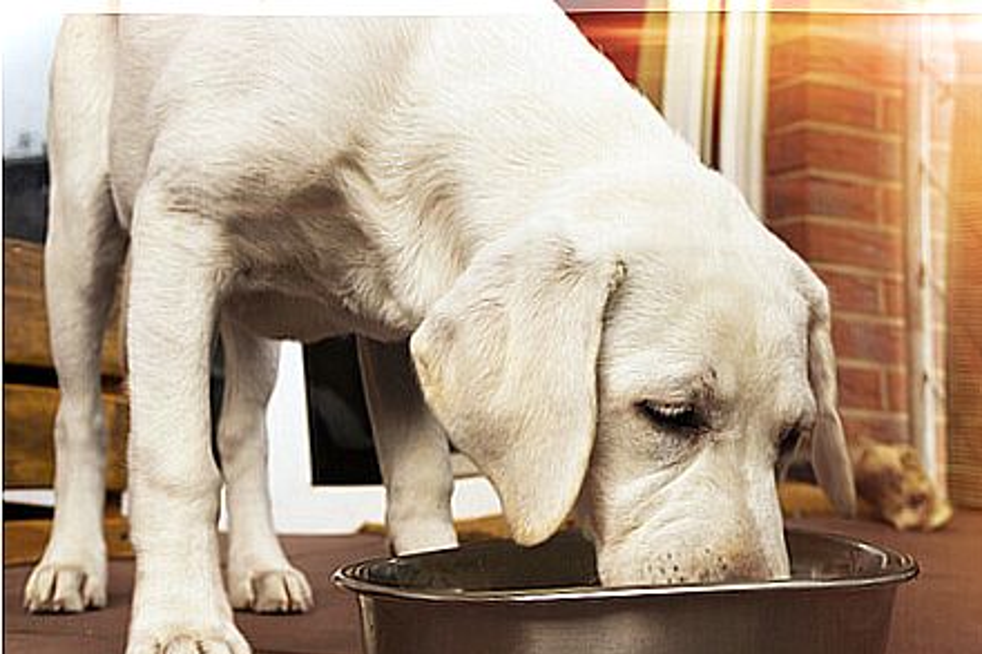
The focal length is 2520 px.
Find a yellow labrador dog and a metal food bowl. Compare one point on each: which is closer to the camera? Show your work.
Yellow labrador dog: at (443, 293), depth: about 143.0 cm
Metal food bowl: at (619, 650), depth: about 122.3 cm
Depths: 122.3 < 143.0
Answer: metal food bowl
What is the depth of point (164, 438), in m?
1.419
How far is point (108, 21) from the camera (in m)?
1.659
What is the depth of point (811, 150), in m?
1.784
